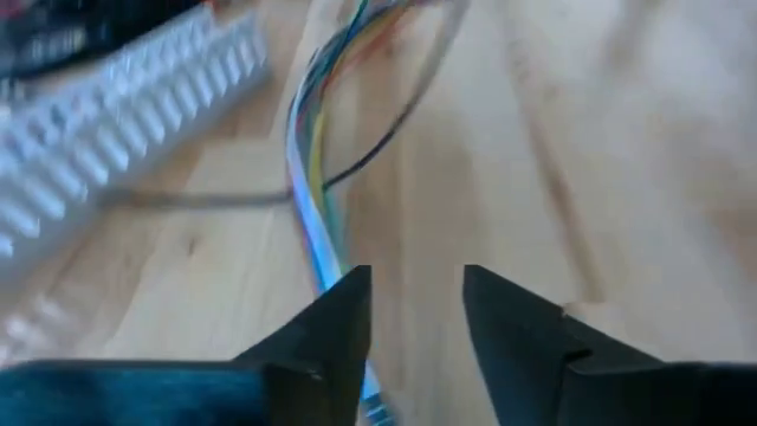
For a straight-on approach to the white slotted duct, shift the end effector 0.190m to the left and 0.022m up.
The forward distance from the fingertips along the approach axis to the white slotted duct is 0.137m.
